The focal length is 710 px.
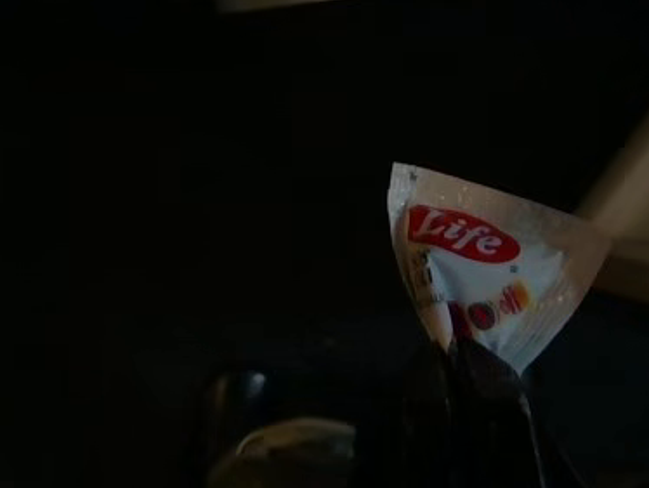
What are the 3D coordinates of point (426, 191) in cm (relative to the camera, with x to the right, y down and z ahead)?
(1.8, -0.9, 12.3)

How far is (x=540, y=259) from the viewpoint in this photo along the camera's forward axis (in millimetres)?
117

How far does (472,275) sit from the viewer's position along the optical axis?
11.5 cm

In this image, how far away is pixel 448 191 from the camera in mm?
122

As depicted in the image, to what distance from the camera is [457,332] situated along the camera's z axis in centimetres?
10.8

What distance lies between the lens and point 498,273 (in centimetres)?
11.5

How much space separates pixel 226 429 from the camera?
0.583 m

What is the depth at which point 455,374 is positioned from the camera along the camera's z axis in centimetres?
9.3

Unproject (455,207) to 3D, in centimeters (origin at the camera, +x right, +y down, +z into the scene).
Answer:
(2.3, -0.6, 12.1)

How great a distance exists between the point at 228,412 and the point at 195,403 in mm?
27

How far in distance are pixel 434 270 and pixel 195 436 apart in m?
0.504

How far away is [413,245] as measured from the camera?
11.7 cm

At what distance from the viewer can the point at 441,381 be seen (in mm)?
92

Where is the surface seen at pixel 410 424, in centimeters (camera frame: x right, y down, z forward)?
(1.0, 2.2, 8.3)
